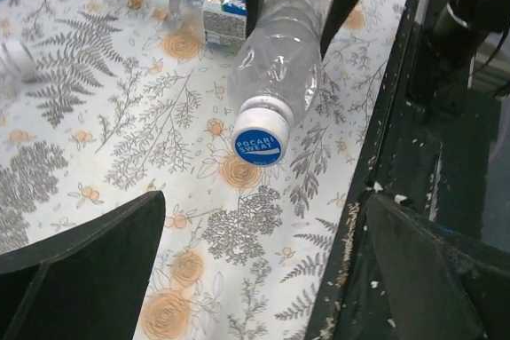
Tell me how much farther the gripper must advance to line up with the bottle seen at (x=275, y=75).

8.4cm

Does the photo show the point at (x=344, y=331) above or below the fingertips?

Below

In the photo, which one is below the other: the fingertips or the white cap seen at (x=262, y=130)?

The fingertips

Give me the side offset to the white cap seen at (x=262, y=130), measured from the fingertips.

Left 0.3cm

